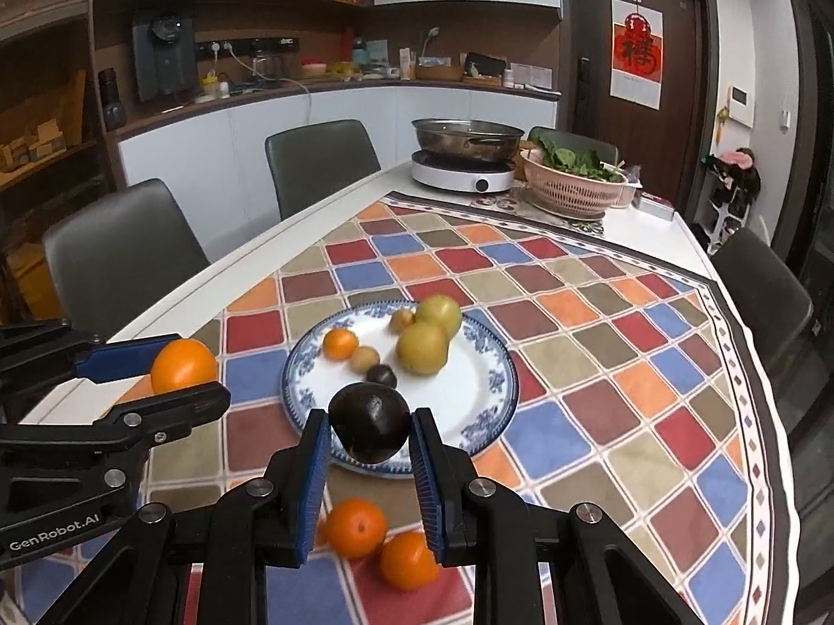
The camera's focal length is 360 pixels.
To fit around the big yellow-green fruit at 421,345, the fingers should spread 0.046m.
